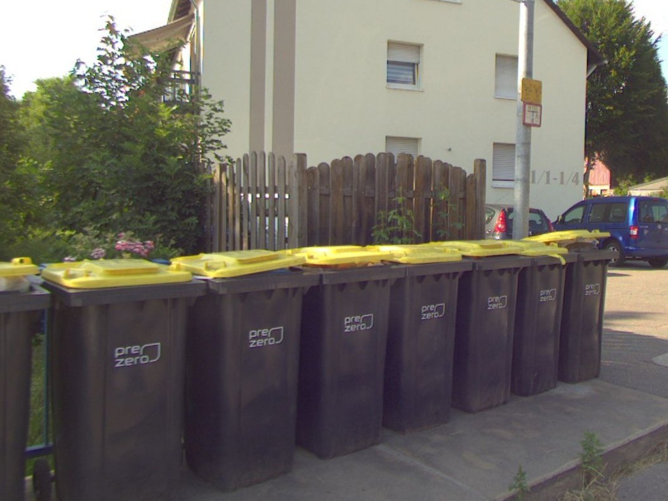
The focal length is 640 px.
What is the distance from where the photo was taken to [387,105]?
1803 centimetres

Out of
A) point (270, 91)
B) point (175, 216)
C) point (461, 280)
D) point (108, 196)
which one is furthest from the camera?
point (270, 91)

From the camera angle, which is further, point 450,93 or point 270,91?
point 450,93

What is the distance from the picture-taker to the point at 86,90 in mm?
9176

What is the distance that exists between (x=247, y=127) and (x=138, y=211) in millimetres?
10174

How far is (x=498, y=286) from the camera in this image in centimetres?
420

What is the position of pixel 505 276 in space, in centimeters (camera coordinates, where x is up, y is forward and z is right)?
(-16, 420, 115)

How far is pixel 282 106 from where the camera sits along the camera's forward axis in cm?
1709

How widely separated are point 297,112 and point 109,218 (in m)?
10.7

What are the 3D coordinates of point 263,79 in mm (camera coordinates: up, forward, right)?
(4406, 16886, -1863)

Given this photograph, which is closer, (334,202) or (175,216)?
(334,202)

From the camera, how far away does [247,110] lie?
16.8m

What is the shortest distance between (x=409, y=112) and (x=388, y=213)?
13.5 metres

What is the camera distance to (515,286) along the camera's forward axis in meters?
4.30

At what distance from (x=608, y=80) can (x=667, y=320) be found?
45.0 meters

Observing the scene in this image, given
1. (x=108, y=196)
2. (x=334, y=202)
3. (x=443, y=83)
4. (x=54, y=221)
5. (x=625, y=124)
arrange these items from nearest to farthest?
(x=334, y=202), (x=108, y=196), (x=54, y=221), (x=443, y=83), (x=625, y=124)

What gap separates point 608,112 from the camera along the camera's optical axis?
147ft

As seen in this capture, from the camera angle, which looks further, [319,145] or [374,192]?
[319,145]

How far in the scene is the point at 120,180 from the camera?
6795 millimetres

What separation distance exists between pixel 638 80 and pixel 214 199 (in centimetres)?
4687

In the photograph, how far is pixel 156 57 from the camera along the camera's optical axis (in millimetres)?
7795

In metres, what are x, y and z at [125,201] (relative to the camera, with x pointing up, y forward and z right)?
(0.54, 7.39, -2.36)

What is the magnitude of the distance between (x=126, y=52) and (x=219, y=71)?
28.7ft
